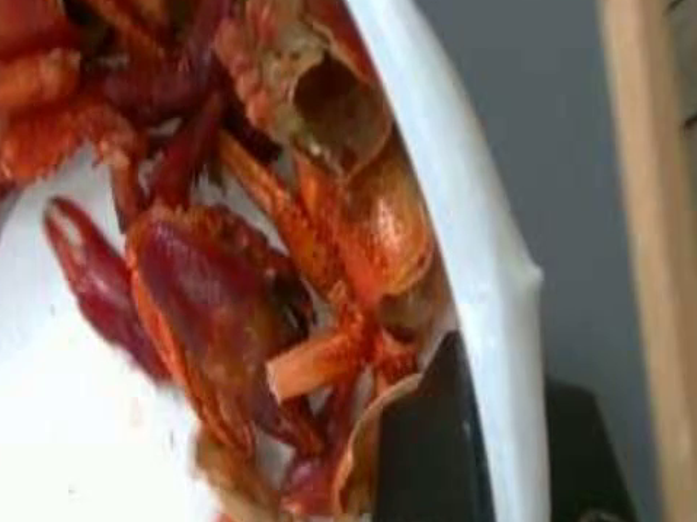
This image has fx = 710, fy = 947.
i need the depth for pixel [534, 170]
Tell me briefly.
28.9 cm.

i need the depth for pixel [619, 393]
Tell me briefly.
25.4 cm.

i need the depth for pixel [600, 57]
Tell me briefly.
26.6 cm.

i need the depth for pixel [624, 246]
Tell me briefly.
25.5 cm.

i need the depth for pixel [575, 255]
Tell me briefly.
27.1 cm.

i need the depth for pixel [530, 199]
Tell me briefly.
29.0 cm.

